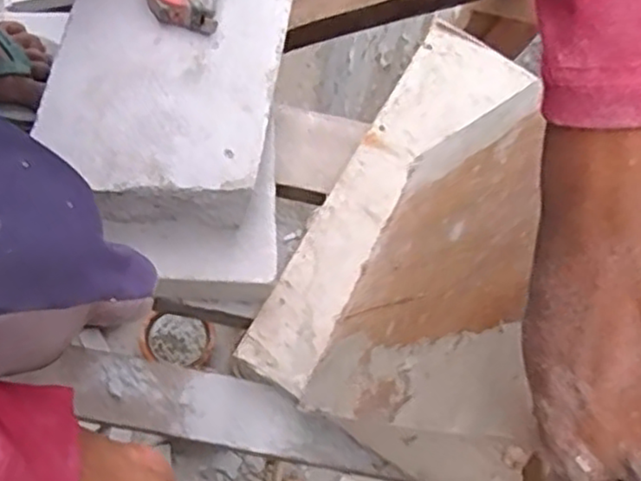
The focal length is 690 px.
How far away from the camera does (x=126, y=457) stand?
0.45 m

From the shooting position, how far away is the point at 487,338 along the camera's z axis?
0.44m

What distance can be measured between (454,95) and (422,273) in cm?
29.9

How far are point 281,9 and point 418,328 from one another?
0.33m

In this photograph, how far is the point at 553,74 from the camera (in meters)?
0.23

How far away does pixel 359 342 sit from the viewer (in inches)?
24.58

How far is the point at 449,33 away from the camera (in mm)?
838

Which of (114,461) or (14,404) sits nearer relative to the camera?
(14,404)

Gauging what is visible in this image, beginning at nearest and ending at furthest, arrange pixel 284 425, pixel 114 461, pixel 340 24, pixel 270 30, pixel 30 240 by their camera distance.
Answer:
pixel 30 240, pixel 114 461, pixel 270 30, pixel 284 425, pixel 340 24

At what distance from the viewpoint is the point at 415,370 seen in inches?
19.77

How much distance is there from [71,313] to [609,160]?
245 mm

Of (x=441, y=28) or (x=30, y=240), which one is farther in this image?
(x=441, y=28)

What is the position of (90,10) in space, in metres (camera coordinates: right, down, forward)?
(-0.211, -0.211, 0.601)

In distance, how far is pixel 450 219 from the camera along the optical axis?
609 mm

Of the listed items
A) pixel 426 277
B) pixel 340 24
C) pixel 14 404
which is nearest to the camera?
pixel 14 404

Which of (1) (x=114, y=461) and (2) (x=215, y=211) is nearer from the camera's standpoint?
(1) (x=114, y=461)

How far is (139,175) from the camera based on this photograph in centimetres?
56.5

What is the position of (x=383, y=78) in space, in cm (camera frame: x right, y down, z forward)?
(14.6, -40.5, 177.5)

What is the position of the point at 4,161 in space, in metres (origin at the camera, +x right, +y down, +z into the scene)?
(-0.152, -0.038, 0.309)

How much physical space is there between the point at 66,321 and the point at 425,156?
497 millimetres

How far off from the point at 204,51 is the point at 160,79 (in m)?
0.05

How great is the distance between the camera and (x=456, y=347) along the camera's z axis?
0.47 meters

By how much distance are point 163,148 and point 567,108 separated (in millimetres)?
408
